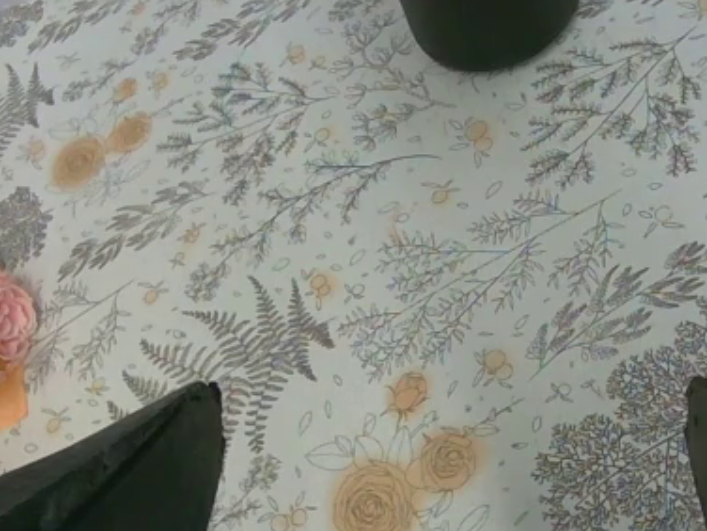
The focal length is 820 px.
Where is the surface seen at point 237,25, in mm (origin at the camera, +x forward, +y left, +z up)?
(548, 73, 155)

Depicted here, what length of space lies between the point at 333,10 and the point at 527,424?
29.4 centimetres

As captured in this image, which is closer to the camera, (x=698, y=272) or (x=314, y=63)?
(x=698, y=272)

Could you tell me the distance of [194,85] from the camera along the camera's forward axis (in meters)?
0.540

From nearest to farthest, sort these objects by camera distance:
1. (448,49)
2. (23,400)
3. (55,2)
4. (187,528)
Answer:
(187,528), (448,49), (23,400), (55,2)

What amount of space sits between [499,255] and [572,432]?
9.7cm

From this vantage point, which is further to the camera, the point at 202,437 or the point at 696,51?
the point at 696,51

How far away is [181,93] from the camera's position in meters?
0.544

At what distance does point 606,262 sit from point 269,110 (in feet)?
0.761

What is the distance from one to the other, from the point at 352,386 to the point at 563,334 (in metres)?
0.108

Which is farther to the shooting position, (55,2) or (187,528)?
(55,2)

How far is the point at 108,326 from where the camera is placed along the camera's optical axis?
0.486 meters

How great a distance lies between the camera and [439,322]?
1.312 ft

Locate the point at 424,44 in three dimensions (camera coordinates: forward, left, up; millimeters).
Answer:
(462, -41, 124)

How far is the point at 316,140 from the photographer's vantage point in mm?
480

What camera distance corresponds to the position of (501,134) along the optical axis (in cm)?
43.0

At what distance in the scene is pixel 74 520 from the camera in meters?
0.096

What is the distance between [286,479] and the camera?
1.310ft

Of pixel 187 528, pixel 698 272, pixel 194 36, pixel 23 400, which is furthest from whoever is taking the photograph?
pixel 194 36

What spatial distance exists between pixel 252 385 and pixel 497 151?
0.579ft

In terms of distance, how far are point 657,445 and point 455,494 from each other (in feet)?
0.303

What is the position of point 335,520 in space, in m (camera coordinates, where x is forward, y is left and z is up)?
(0.380, 0.008, -0.119)

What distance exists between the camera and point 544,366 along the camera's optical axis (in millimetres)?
369
